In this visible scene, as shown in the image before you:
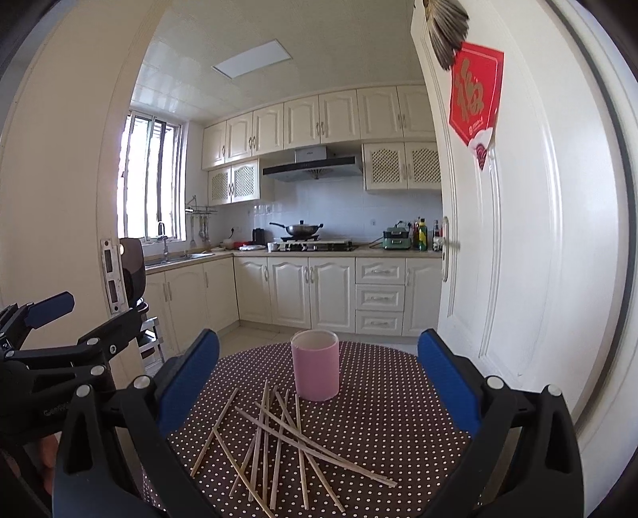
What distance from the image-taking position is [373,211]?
7.629 ft

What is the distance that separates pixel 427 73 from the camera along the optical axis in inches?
28.94

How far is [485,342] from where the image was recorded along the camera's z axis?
496 millimetres

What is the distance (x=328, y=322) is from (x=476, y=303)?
161.6 centimetres

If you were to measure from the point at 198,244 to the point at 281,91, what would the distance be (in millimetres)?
1836

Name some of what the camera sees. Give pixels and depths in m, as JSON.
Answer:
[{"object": "pink cup", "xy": [315, 366], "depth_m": 0.367}, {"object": "counter", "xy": [369, 253], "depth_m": 1.891}]

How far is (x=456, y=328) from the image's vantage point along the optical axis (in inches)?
28.18

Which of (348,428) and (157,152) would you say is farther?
(157,152)

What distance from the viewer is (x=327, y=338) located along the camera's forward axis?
0.423 meters

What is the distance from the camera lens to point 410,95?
1.700 metres

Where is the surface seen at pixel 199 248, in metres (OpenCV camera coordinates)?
(-1.325, -0.130, 2.543)

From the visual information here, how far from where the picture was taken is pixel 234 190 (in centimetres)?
251.9

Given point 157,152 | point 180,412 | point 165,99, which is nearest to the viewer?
point 180,412

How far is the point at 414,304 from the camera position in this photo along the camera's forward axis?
5.976 feet

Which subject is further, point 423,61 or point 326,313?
point 326,313

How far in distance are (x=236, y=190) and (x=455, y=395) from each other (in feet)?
8.955

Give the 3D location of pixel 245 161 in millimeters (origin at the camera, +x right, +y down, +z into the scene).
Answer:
(-781, -1053, 2408)

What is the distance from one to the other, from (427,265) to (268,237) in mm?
1731
